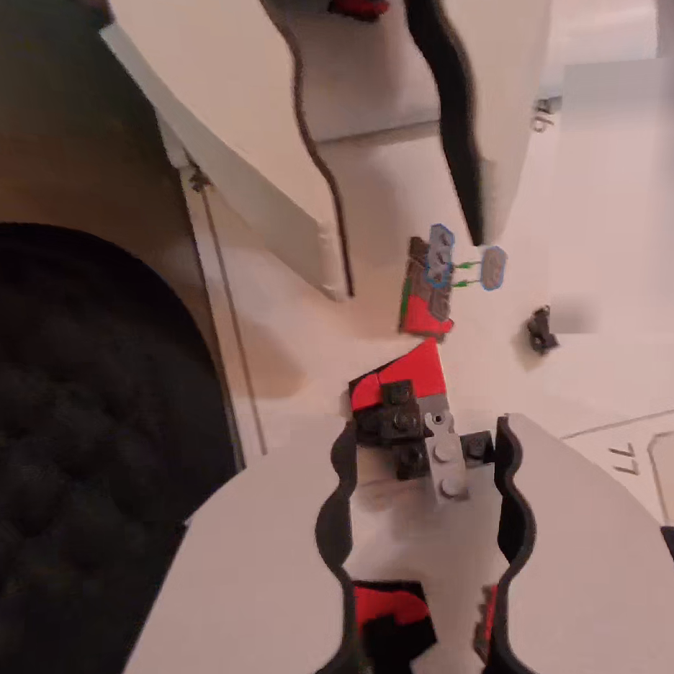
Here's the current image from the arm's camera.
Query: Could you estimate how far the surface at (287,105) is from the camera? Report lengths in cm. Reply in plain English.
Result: Looking through the camera, the surface at (287,105) is about 10.9 centimeters away.
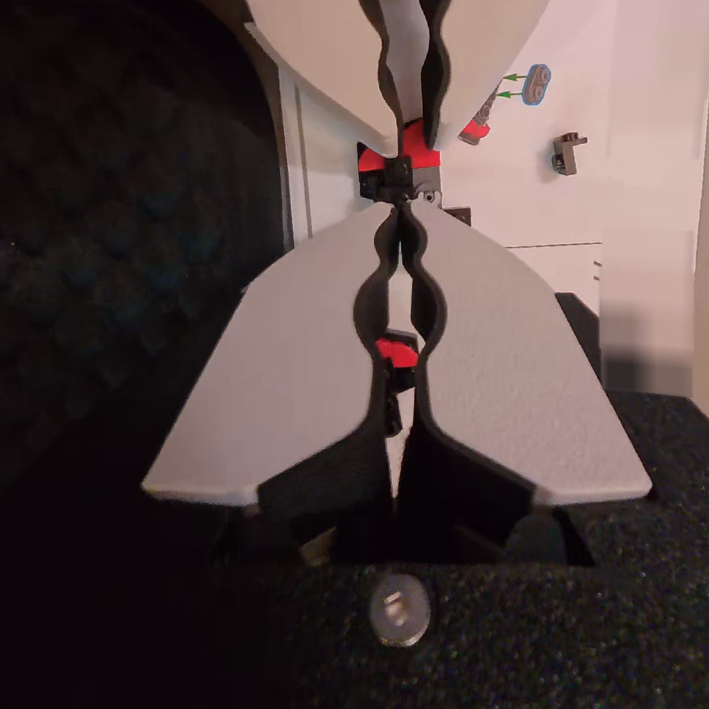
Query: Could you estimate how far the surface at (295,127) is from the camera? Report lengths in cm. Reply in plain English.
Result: Looking through the camera, the surface at (295,127) is about 14.8 centimeters away.
